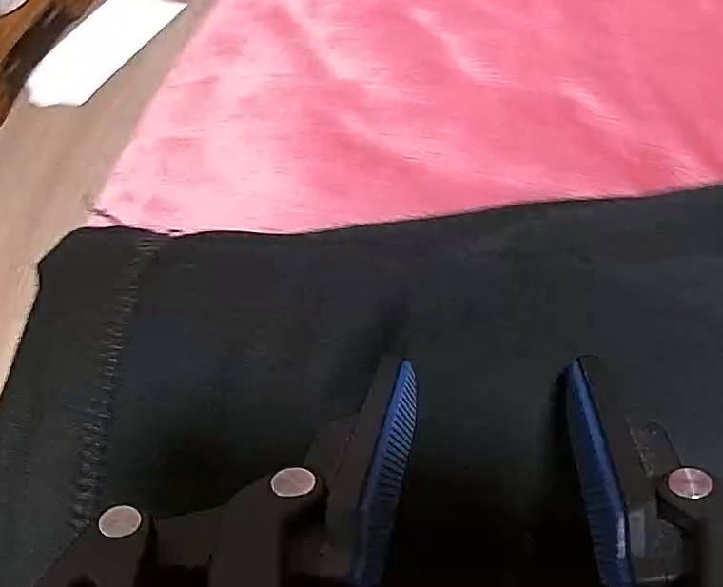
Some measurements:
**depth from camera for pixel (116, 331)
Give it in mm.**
128 millimeters

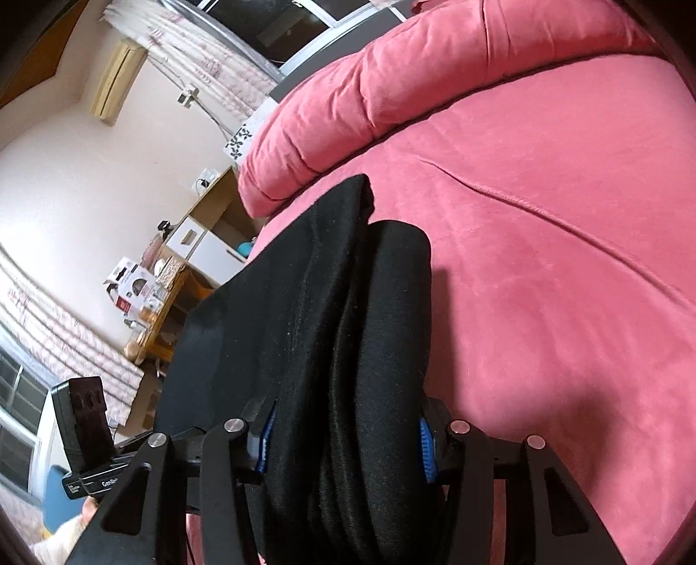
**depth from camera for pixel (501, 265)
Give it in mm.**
157 millimeters

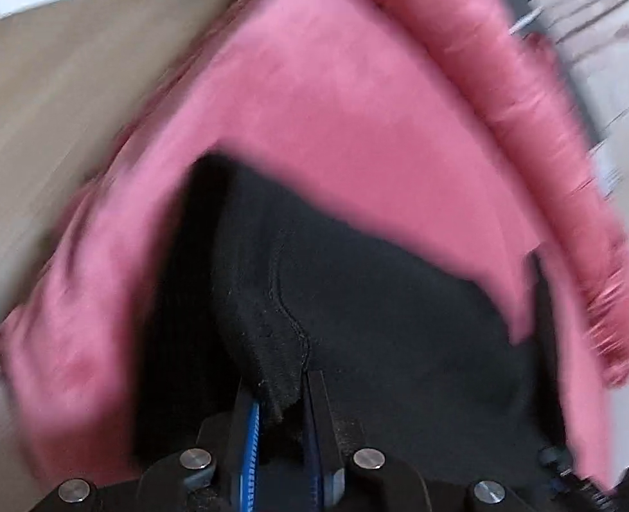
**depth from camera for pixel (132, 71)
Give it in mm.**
817 millimeters

